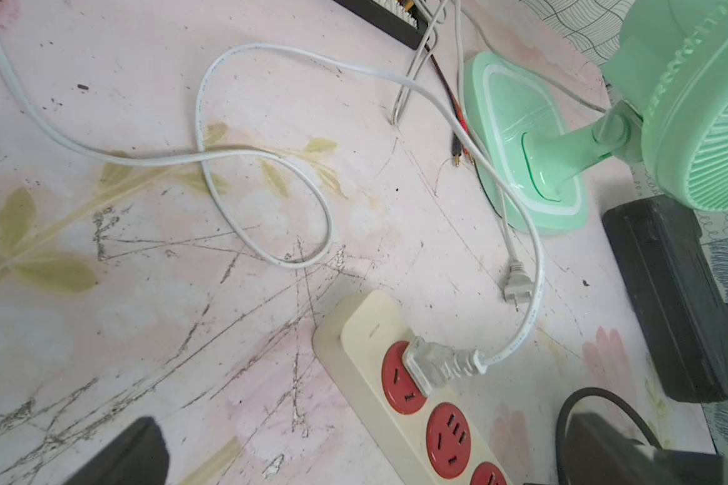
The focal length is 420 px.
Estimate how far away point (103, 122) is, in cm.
21.2
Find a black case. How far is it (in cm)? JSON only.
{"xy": [690, 323], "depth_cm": 50.0}
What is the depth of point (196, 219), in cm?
22.6
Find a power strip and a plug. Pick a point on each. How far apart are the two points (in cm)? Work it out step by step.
Power strip: pixel (447, 467), depth ≈ 23.9 cm
Plug: pixel (519, 284), depth ≈ 38.3 cm
Offset in the image plane ≈ 11.6 cm
Depth offset = 38.3 - 23.9 = 14.4 cm
Distance = √(offset in the image plane² + depth offset²) = √(11.6² + 14.4²) = 18.5 cm
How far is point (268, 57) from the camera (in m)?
0.293
